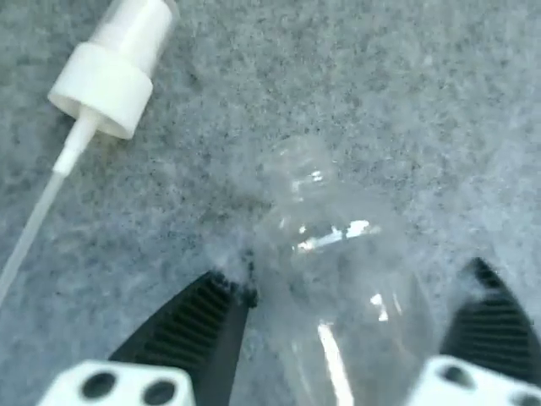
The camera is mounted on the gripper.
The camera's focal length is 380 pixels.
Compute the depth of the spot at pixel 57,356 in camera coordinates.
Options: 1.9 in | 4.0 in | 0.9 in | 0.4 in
4.0 in
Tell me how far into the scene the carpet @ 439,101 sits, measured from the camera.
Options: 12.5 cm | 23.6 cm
12.5 cm
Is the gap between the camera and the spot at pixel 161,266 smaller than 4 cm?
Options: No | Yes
No
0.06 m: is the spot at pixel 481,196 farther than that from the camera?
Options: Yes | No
Yes
